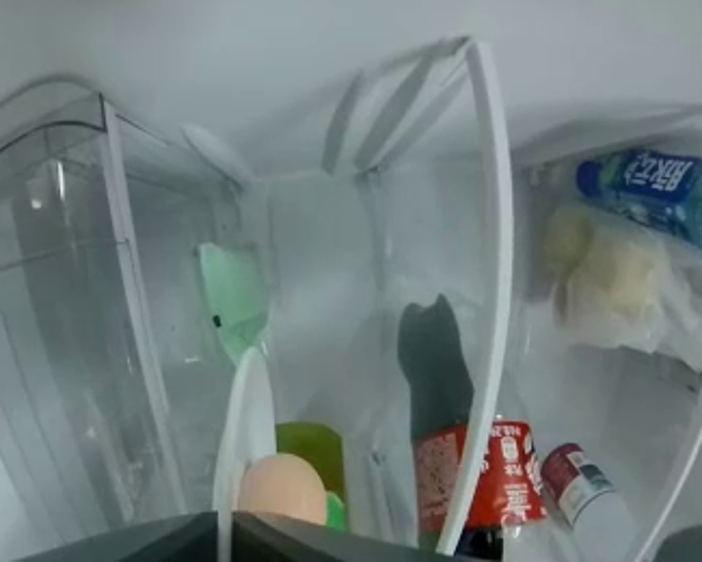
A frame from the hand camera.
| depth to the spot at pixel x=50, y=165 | 0.108 meters |
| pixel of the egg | x=281, y=489 |
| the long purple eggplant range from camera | long purple eggplant not visible |
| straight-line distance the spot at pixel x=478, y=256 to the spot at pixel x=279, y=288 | 0.256 meters |
